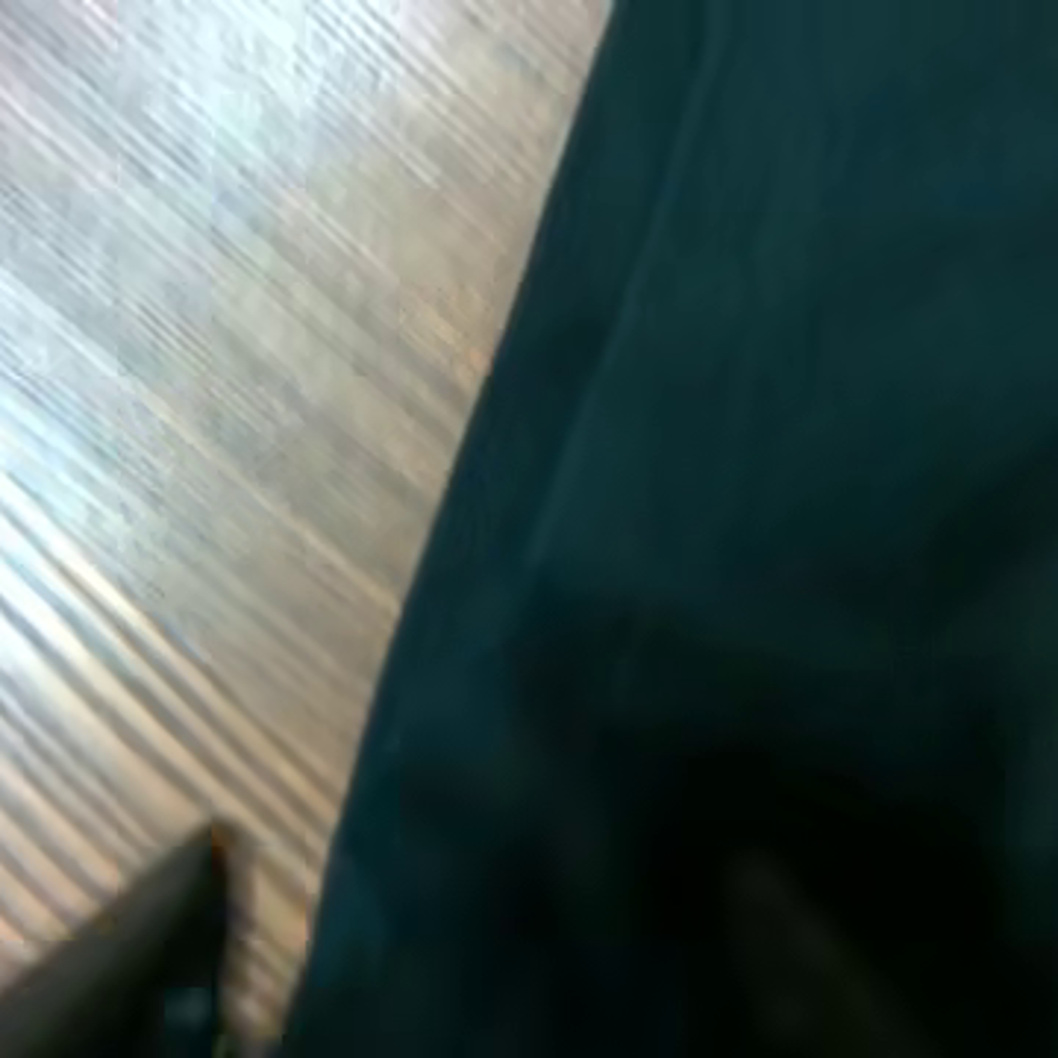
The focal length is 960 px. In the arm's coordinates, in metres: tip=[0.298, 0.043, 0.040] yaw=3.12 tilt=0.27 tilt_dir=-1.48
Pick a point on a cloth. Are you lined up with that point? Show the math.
Cloth: at (965, 530)
Where the gripper would land: (499, 694)
Gap right in the image ≈ 0.066 m
Gap up in the image ≈ 0.026 m
Image right, in the arm's axes = (cos(yaw), sin(yaw)) = (cos(3.12), sin(3.12)) = (-1.000, 0.022)
Image up, in the arm's axes = (-sin(yaw), cos(yaw)) = (-0.022, -1.000)
Move = gap right × image right + gap up × image up = 0.066 × (-1.000, 0.022) + 0.026 × (-0.022, -1.000) = (-0.067, -0.025) m
New position = tip + move = (0.298, 0.043) + (-0.067, -0.025) = (0.231, 0.018) m
Distance to move = √((-0.067)² + (-0.025)²) = 0.072 m
Lined up (within 0.02 m)? 0.072 ≥ 0.02, so no
